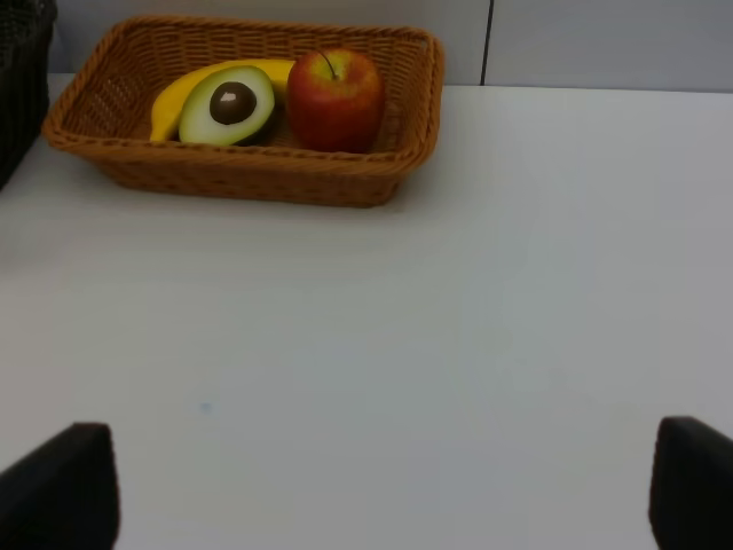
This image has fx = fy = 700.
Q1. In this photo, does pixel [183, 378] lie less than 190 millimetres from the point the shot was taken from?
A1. no

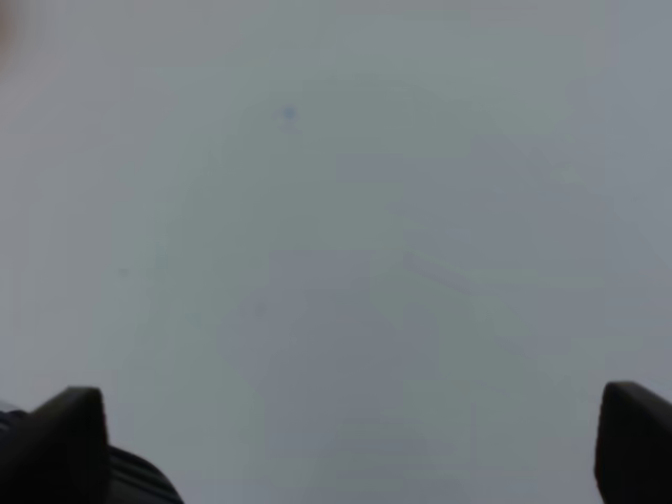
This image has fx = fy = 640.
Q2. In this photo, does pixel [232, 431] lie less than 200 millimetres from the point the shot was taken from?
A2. no

